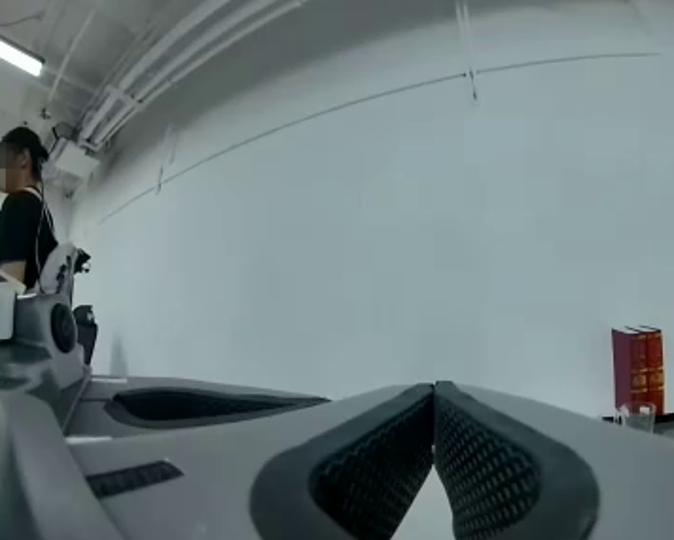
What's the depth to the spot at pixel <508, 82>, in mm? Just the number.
865
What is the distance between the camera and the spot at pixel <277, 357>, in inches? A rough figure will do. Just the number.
54
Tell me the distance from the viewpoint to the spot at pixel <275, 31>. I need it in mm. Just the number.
1722
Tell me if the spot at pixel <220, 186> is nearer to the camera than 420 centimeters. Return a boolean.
True
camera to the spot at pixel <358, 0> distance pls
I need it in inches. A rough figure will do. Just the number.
54
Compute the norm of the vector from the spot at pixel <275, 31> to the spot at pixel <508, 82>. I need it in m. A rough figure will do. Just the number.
1.72
